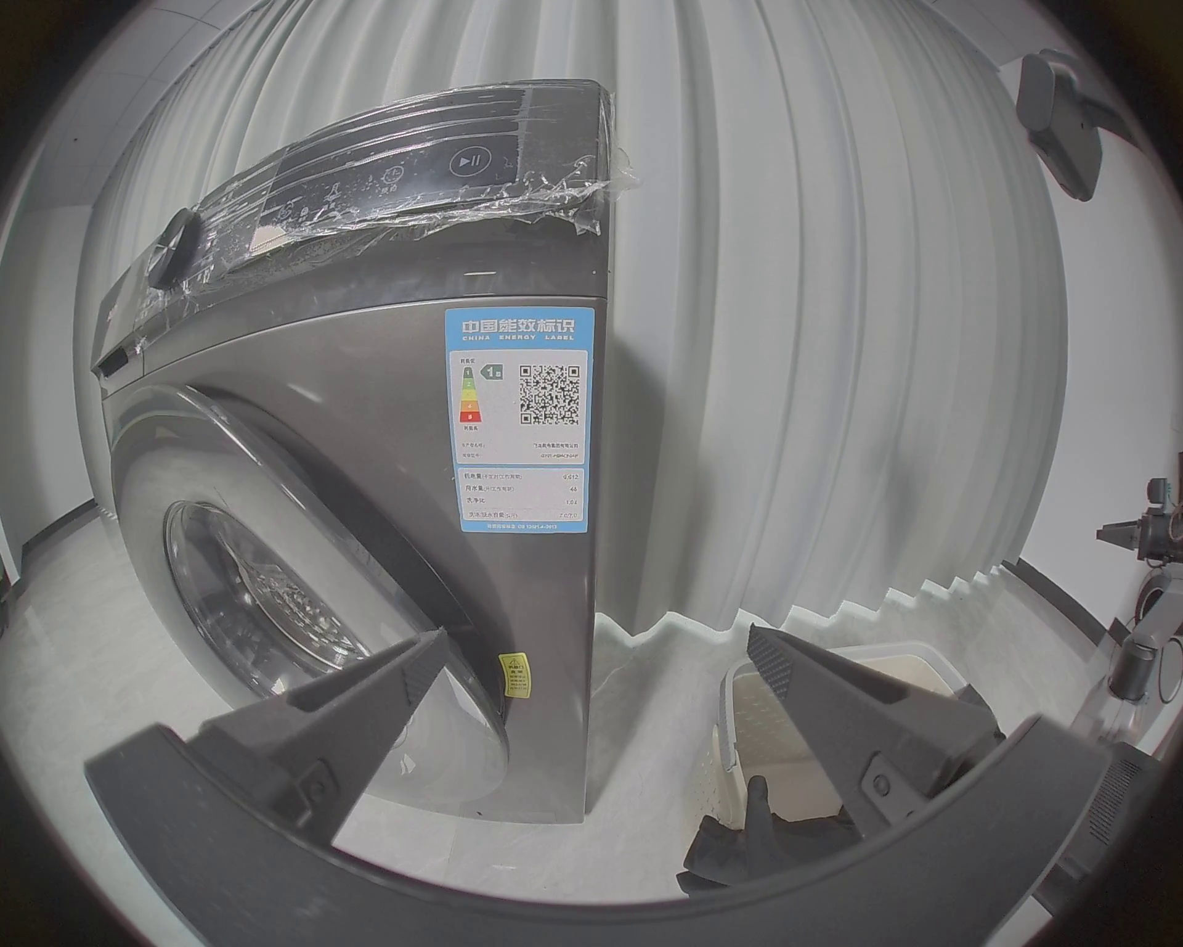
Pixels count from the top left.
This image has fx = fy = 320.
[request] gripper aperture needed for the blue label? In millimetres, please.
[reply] Around 66 millimeters.
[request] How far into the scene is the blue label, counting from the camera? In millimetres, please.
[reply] Around 145 millimeters.
